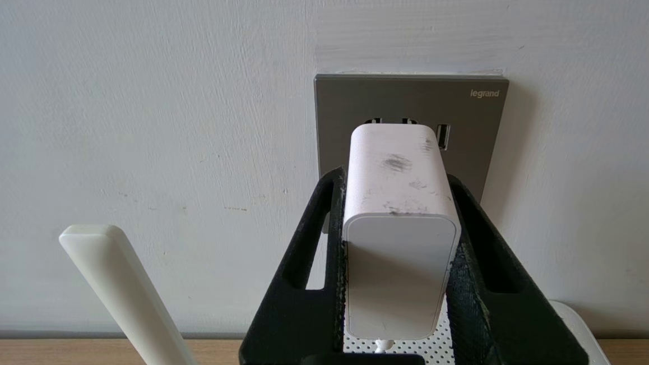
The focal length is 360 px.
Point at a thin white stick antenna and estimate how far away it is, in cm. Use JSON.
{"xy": [96, 243], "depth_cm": 8.5}
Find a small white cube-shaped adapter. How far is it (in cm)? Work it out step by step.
Pixel: (402, 223)
Edges: (343, 231), (460, 231)
Size in pixels = 460 - 343 = 117 px
True size ≈ 3.0 cm
Distance from the camera = focal length × true size / size in pixels = 360 × 3.0 / 117 = 9.2 cm
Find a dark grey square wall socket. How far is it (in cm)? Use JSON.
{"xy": [452, 103], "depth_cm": 16.2}
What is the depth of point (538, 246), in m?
0.22
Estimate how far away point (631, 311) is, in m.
0.25
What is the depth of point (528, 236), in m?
0.21
